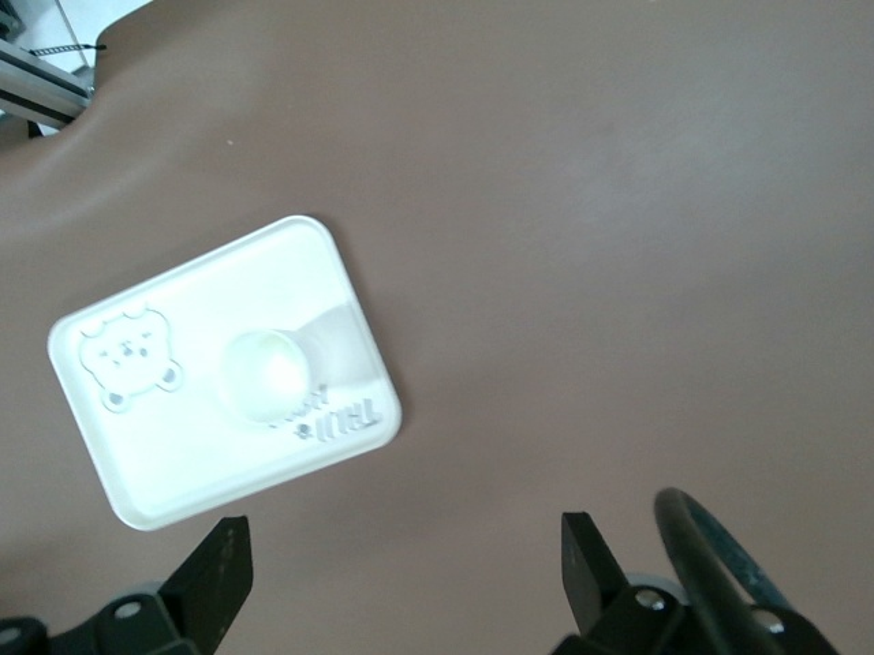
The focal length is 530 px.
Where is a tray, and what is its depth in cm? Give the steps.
Location: (152, 466)
Edges: (178, 267), (268, 486)
Size in pixels = √((268 − 178)² + (486 − 267)²) = 237 px
True size ≈ 22.1 cm
Distance from the camera = focal length × true size / size in pixels = 530 × 22.1 / 237 = 49.4 cm
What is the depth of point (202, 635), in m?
0.119
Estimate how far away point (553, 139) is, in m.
0.443
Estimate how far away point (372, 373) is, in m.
0.477
